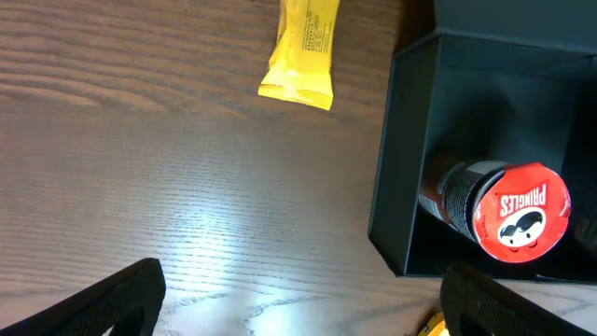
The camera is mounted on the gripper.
As far as I can tell, the spot at 437,183 is 0.253 meters from the camera.
Of the long yellow packet at 303,47 and the spot at 308,184, the one sitting further away is the spot at 308,184.
The picture puts the spot at 274,148 at a depth of 0.291 meters.
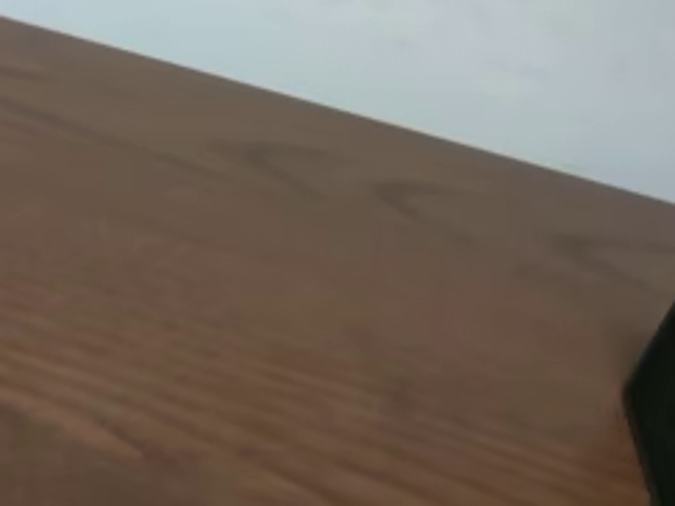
As far as I can tell, the spot at 20,51 is 0.560 meters from the camera.
Of the spot at 429,482 and the spot at 670,157, the one sitting further away is the spot at 670,157.
The picture puts the spot at 345,404 at a depth of 0.377 meters.
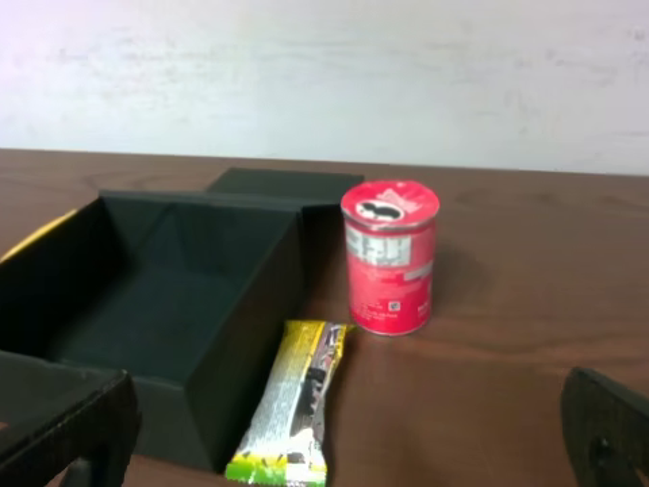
As far as I can tell, the spot at 363,460 is 0.260 meters from the camera.
Of the plain pale wall at 456,68 and the spot at 4,145, the one sitting further away is the spot at 4,145.
The picture puts the spot at 502,332 at a depth of 0.337 meters.
